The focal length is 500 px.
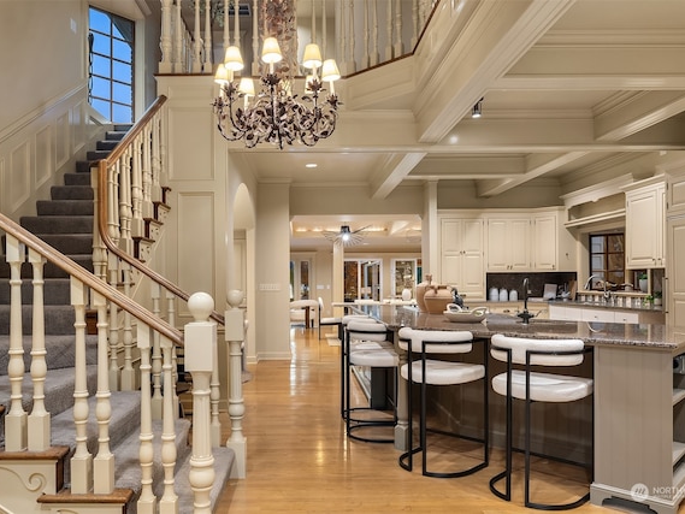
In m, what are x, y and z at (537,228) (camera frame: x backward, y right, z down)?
(-8.21, 3.19, -0.47)

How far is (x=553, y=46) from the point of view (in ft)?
10.9

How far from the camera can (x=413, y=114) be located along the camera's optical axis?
4.85 m

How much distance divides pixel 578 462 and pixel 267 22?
12.3 ft

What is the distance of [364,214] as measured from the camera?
841cm

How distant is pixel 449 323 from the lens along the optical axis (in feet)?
13.0

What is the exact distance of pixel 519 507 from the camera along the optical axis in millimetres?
2858

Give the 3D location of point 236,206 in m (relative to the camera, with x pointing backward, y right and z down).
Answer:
(-6.96, -1.49, -0.71)

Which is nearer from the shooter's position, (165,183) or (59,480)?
(59,480)

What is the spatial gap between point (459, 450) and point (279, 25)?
11.2ft

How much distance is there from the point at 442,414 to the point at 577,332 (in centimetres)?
154

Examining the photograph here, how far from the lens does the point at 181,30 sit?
4.92 meters

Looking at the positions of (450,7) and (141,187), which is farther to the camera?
(141,187)

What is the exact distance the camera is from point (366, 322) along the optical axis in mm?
4129

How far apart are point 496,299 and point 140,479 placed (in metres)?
6.82

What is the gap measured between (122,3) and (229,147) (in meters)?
4.08

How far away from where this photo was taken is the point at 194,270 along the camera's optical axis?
4.88 meters

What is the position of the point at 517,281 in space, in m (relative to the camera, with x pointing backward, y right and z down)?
(-8.52, 2.97, 0.41)

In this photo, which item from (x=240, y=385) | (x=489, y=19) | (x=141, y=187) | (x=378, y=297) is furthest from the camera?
(x=378, y=297)

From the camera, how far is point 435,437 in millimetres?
4103

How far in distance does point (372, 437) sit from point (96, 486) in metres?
2.37

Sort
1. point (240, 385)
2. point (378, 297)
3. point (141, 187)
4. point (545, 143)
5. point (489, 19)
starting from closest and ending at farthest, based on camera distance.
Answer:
point (489, 19), point (240, 385), point (141, 187), point (545, 143), point (378, 297)

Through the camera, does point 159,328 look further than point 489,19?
No
